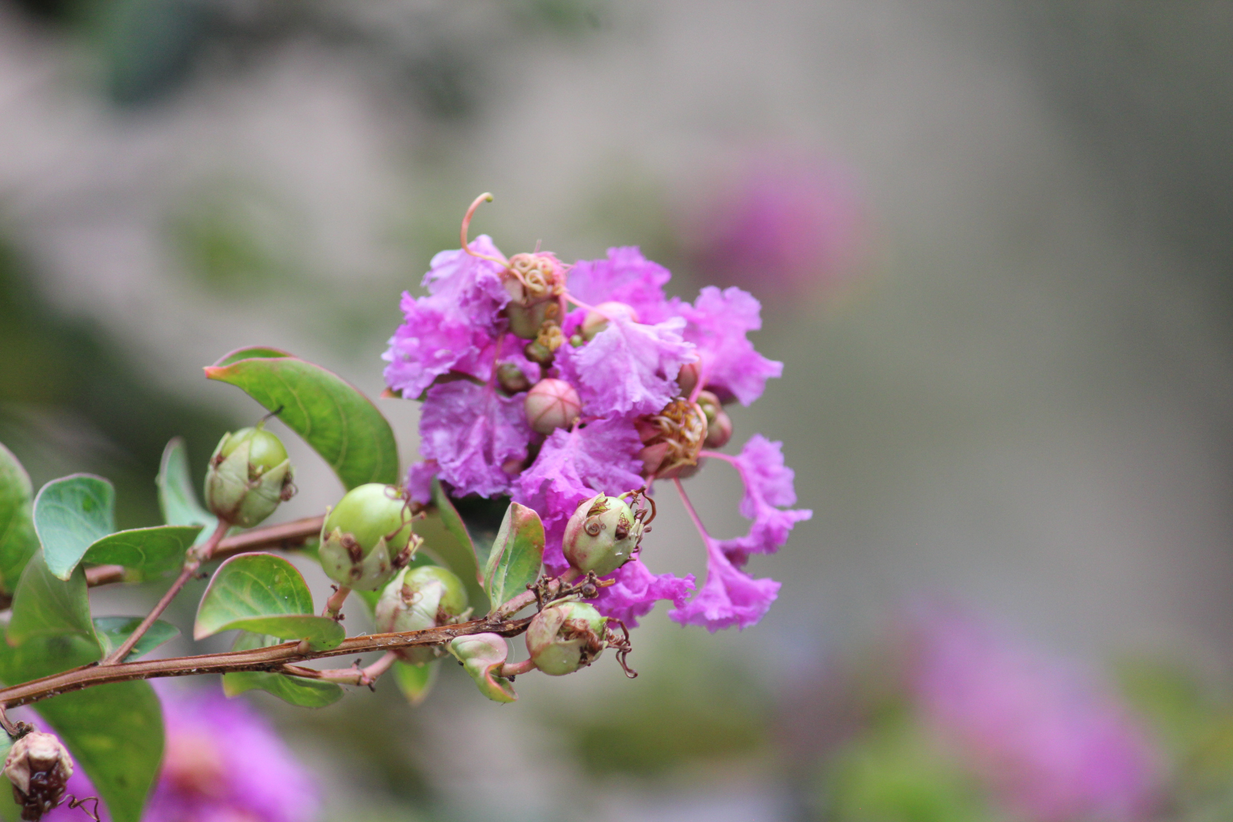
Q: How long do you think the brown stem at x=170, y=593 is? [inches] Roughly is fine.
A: 1 inch
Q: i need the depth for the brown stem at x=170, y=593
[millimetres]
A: 146 millimetres
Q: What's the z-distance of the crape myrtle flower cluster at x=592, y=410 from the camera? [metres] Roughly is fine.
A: 0.15 metres
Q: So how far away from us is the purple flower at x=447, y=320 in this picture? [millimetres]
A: 155 millimetres
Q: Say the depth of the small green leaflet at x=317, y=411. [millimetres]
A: 164 millimetres
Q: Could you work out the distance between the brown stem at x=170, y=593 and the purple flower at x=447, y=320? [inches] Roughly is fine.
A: 2 inches
